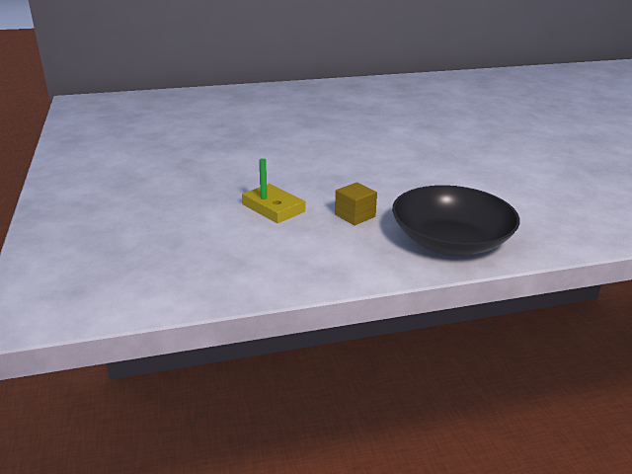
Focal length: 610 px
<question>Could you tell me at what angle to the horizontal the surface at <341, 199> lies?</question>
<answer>89 deg</answer>
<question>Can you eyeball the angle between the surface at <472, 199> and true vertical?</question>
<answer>34 deg</answer>
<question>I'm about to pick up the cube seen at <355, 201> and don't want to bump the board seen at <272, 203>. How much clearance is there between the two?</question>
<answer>3.4 cm</answer>
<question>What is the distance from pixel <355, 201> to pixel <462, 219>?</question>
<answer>12.1 cm</answer>
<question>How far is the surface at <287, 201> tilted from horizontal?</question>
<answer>1 deg</answer>
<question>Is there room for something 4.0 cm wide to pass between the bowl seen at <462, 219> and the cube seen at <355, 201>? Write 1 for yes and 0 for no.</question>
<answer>0</answer>
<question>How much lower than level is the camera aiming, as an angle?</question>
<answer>30 deg</answer>
